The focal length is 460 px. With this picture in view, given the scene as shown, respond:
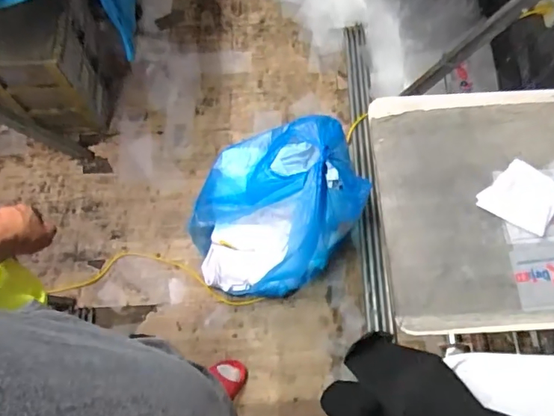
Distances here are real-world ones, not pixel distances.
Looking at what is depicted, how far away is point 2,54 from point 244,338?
1.044 metres

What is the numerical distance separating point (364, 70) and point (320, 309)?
90.0 centimetres

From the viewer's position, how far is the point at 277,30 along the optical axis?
1828 millimetres

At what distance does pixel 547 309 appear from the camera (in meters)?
0.702

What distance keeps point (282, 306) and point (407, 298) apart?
82.0 centimetres

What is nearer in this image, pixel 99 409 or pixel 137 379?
pixel 99 409

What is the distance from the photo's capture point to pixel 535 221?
75.0 centimetres

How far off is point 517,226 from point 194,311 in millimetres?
1014

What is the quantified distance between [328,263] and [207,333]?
1.449 ft

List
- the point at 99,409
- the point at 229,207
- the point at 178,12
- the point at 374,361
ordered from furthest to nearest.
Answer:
the point at 178,12
the point at 229,207
the point at 374,361
the point at 99,409

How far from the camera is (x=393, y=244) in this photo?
738 millimetres

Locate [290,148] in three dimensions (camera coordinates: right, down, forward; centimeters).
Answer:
(4.2, -18.6, 144.9)

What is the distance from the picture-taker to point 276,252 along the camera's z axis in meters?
1.453

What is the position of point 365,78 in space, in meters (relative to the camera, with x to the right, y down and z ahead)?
(0.331, -0.484, 1.740)

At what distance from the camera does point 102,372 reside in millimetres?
341

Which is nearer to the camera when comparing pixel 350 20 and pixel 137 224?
pixel 137 224

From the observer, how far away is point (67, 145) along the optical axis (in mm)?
1636

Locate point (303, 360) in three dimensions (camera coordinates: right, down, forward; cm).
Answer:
(8.3, 47.1, 143.3)

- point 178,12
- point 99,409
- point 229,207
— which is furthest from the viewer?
point 178,12

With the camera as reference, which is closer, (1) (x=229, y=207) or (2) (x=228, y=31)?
(1) (x=229, y=207)

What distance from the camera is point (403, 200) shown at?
29.97 inches

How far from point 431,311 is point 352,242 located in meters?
0.790

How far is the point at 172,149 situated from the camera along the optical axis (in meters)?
1.649
